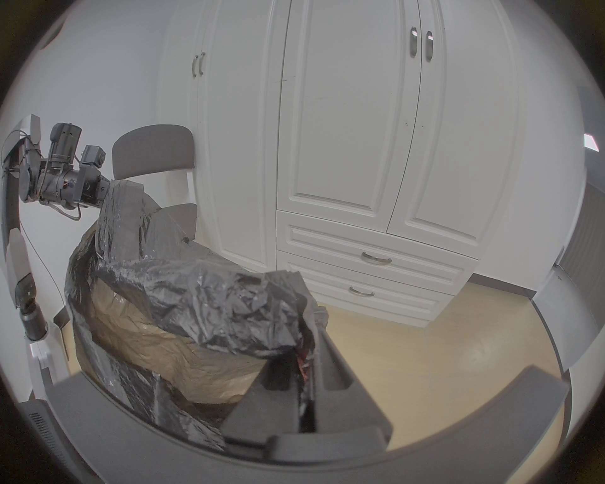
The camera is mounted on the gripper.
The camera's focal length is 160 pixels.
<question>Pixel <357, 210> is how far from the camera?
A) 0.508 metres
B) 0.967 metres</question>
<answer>A</answer>
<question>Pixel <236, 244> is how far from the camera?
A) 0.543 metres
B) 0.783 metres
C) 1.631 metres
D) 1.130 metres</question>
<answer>B</answer>
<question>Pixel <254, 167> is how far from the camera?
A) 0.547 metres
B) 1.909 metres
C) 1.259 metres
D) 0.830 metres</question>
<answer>A</answer>
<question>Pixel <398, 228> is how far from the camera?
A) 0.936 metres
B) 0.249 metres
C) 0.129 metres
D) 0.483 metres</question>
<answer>D</answer>
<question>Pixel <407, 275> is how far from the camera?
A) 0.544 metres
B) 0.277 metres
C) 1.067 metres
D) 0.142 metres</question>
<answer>A</answer>
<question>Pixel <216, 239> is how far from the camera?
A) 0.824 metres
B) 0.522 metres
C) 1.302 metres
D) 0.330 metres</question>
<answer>A</answer>
